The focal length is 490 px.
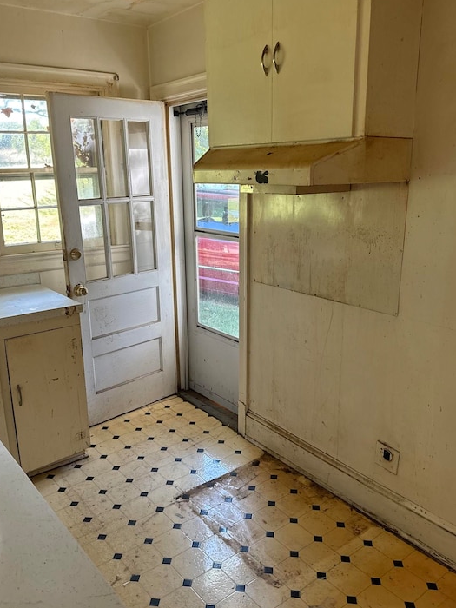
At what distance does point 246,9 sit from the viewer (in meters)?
2.01

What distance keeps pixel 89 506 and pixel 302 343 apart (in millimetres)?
1352

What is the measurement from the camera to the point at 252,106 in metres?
2.07

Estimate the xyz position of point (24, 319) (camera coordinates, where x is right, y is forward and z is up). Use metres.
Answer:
(-1.00, 2.42, -0.07)

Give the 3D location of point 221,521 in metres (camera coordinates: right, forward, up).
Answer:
(-0.03, 2.33, -1.03)

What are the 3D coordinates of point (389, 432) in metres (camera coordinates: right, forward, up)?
(0.73, 2.22, -0.58)

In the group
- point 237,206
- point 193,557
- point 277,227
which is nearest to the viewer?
point 193,557

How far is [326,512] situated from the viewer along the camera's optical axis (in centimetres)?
239

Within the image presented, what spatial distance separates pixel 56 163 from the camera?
2769 millimetres

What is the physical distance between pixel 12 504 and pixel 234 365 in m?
2.33

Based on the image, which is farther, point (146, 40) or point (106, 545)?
point (146, 40)

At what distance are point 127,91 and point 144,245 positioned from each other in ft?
3.30

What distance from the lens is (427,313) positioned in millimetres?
1986

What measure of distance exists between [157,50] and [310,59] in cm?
172

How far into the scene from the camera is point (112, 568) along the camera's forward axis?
2063mm

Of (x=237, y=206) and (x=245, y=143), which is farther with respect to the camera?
(x=237, y=206)

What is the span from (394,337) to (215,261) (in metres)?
1.56

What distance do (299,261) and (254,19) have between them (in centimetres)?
108

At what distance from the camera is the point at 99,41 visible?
9.91ft

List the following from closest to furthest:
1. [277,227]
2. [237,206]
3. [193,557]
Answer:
1. [193,557]
2. [277,227]
3. [237,206]

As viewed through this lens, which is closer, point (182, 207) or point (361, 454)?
point (361, 454)

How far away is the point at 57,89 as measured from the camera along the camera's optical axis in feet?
9.57

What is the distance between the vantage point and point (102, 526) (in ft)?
7.57
